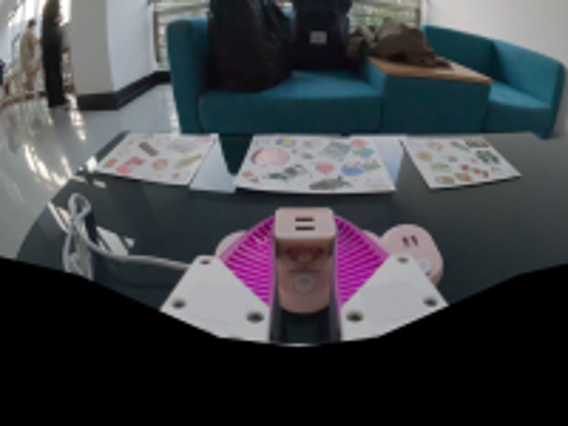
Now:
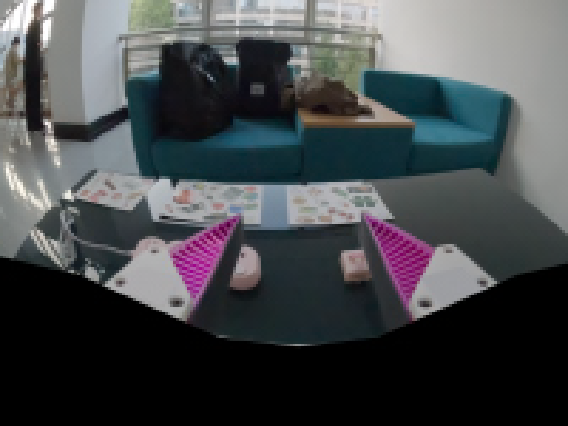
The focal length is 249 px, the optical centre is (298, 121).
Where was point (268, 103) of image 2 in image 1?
[332, 53]
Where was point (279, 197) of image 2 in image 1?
[399, 152]
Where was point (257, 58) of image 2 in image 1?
[316, 4]
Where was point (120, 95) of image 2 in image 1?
[151, 60]
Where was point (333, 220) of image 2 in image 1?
[472, 178]
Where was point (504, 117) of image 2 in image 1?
[558, 86]
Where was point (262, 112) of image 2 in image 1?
[324, 63]
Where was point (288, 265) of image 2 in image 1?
[454, 243]
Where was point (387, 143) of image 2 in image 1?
[468, 99]
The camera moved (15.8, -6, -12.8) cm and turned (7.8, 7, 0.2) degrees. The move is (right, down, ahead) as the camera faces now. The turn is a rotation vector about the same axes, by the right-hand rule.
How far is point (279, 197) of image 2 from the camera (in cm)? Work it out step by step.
Match in image 1: (399, 152)
Lens distortion: too large to triangulate
Estimated depth ≈ 51.6 cm
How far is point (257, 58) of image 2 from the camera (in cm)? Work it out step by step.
Match in image 1: (316, 4)
Lens distortion: too large to triangulate
Estimated depth ≈ 126.0 cm
